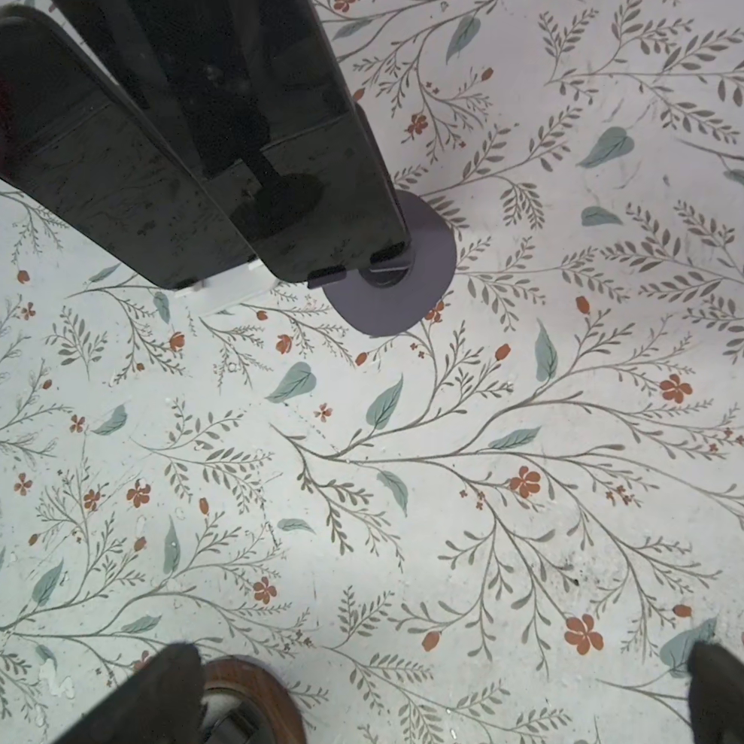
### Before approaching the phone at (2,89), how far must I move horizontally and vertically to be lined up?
To line the gripper up with the phone at (2,89), it should move 17.2 cm left and 9.6 cm up.

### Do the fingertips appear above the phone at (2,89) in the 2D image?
No.

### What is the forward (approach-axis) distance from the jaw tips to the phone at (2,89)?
The phone at (2,89) lies ahead of the gripper tips, along the gripper axis, by 16.6 cm.

